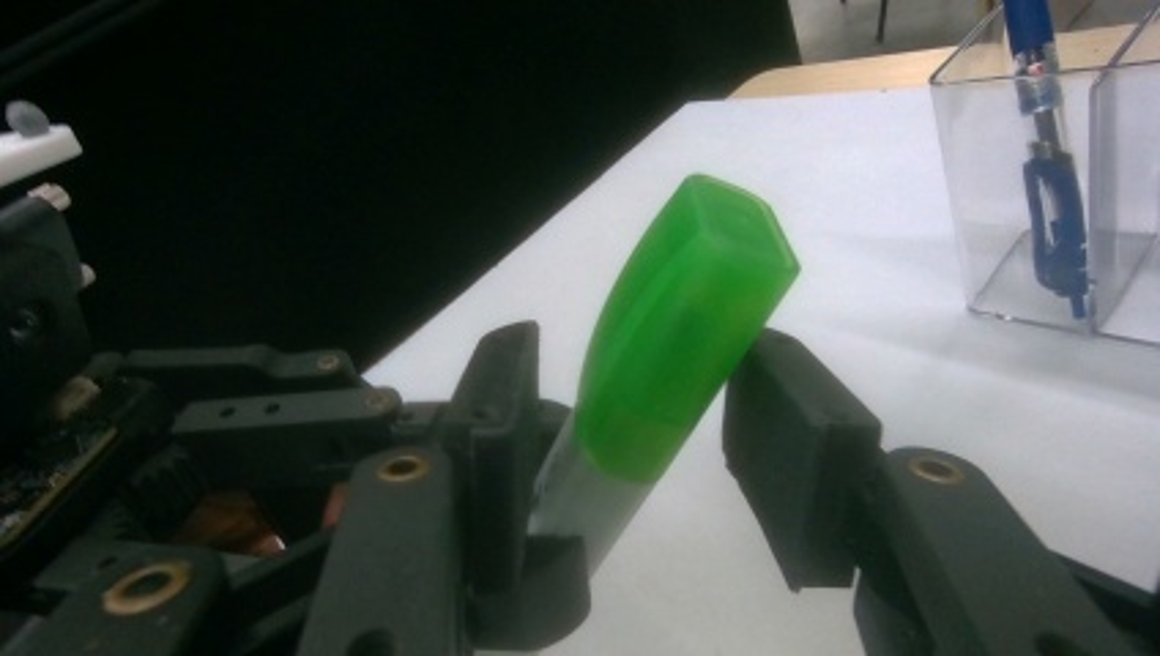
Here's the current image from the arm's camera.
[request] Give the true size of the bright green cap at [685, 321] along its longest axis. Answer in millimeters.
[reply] 43
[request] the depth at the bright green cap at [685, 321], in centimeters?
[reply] 7
